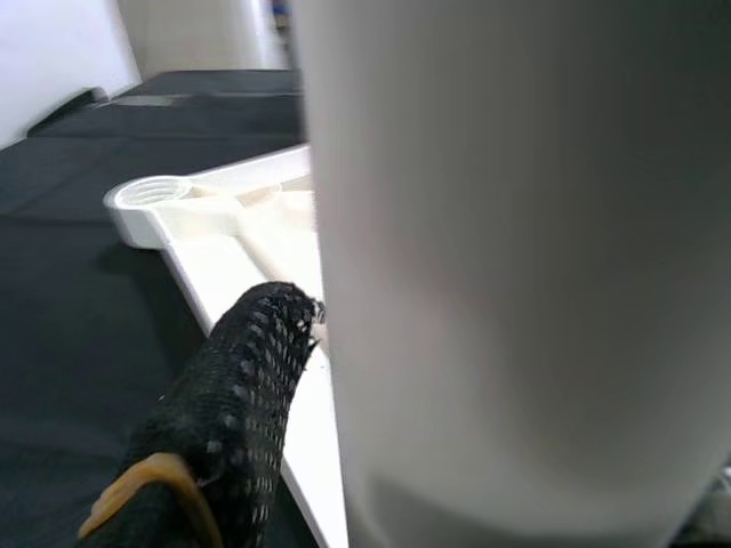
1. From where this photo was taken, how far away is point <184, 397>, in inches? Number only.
2.4
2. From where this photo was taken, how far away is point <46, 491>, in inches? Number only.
6.8
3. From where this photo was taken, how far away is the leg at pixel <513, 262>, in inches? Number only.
2.1
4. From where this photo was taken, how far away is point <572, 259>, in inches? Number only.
2.0
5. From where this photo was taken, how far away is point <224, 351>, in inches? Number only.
2.7
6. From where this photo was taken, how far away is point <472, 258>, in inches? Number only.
2.1
